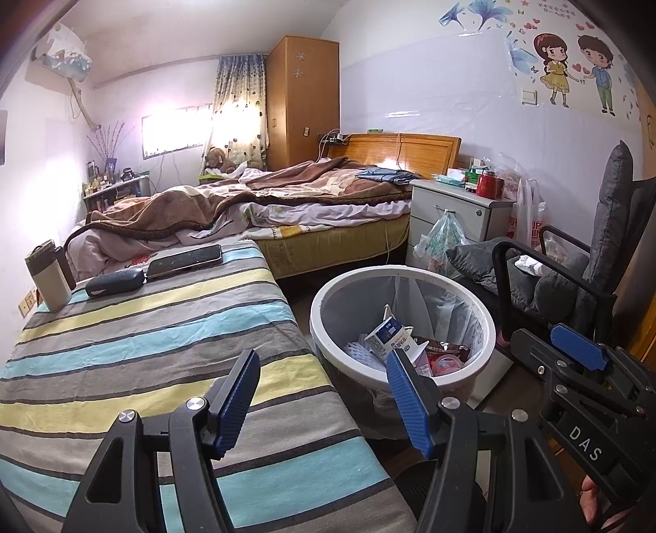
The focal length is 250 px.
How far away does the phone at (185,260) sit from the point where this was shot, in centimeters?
Approximately 42.4 cm
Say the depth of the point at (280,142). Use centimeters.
Approximately 214.5 cm
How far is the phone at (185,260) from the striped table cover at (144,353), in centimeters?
Approximately 23.4 cm
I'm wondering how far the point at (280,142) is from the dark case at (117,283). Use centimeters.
Approximately 229.2 cm
